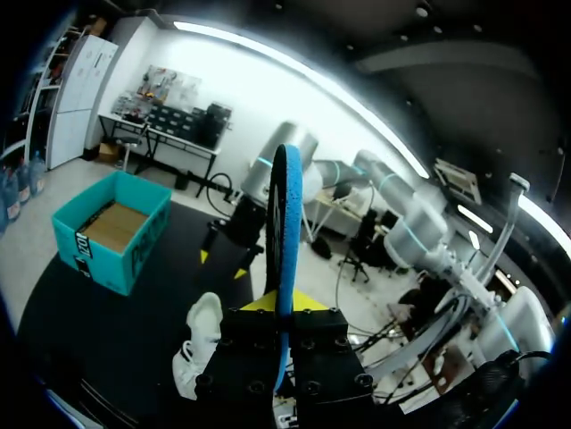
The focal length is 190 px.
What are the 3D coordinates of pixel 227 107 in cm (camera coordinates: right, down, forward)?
(-82.4, -158.1, 224.5)

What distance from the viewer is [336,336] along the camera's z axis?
0.236 ft

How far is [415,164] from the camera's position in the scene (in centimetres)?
342.5

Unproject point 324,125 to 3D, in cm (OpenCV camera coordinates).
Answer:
(67.1, -164.7, 297.8)

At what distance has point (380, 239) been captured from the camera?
355.1 centimetres

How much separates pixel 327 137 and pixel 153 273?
3297 millimetres

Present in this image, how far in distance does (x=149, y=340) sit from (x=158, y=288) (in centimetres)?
17.5

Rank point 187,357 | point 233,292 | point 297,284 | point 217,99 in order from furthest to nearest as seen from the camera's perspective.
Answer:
point 217,99, point 297,284, point 233,292, point 187,357

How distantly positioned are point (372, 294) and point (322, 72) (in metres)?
3.582

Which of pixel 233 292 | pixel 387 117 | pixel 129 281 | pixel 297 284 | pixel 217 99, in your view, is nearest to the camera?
pixel 129 281

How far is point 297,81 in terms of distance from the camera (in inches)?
100.25

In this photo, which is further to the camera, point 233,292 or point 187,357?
point 233,292

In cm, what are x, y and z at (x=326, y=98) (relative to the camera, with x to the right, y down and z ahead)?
(70.0, -211.2, 276.7)

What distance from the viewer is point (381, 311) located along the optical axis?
2382 millimetres

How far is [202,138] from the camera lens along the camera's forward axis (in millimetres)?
2321

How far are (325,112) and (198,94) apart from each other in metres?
2.162

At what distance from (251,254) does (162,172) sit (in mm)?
3199

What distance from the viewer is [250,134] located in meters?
2.784

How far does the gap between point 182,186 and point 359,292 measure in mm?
3177

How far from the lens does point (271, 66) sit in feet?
7.678

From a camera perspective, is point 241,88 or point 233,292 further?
point 241,88

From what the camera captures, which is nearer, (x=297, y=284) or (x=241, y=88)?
(x=297, y=284)

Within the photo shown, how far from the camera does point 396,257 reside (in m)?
0.436
